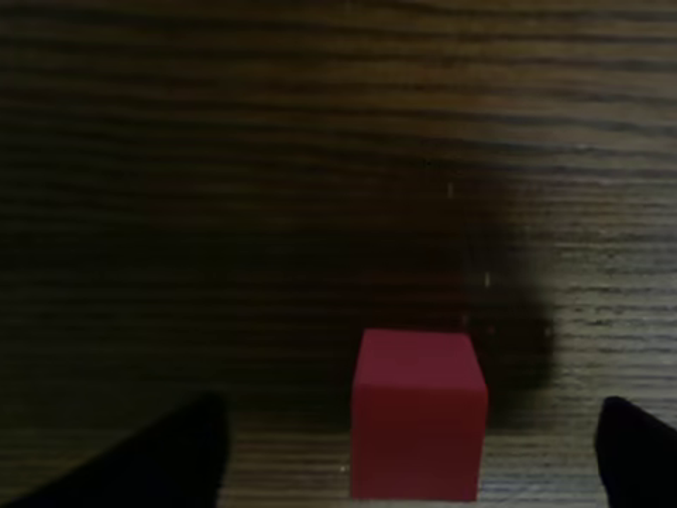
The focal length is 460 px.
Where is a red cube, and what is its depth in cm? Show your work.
Pixel: (419, 395)
Edge pixels: (353, 414), (485, 416)
Size in the image = sqrt((485 - 353)**2 + (416 - 414)**2) = 132 px
Real size ~ 2.6 cm
Distance = focal length * real size / size in the image = 460 * 2.6 / 132 = 9.1 cm
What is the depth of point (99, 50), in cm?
9.9
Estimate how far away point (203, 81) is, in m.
0.10
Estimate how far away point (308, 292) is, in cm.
11.0
